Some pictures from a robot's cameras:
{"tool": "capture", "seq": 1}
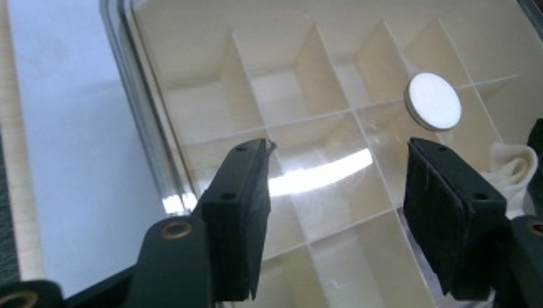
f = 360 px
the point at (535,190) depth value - 23 centimeters
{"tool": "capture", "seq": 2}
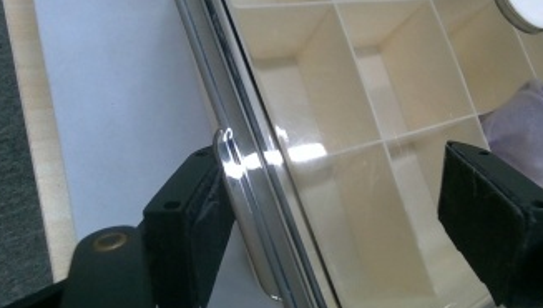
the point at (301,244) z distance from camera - 7 centimeters
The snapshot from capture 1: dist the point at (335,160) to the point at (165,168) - 13 centimeters
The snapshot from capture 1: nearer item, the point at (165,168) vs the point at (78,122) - the point at (165,168)
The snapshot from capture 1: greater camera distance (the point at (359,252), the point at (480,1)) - the point at (480,1)
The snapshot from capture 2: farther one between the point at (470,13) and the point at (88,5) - the point at (470,13)
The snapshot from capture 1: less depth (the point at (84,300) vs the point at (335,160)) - the point at (84,300)
